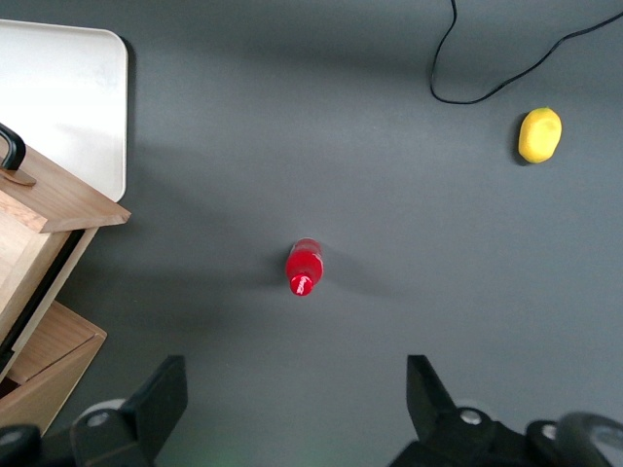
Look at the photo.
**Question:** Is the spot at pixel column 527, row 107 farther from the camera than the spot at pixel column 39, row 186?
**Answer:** Yes

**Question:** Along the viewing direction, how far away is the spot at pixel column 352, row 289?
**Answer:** 0.637 meters

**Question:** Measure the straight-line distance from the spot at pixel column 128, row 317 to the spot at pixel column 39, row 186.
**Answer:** 0.345 meters

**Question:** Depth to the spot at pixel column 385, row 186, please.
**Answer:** 0.610 meters

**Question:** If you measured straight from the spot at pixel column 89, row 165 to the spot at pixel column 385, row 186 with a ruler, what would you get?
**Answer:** 0.482 meters

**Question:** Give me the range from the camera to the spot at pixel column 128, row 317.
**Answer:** 0.645 meters

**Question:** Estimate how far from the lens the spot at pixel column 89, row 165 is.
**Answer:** 0.602 meters

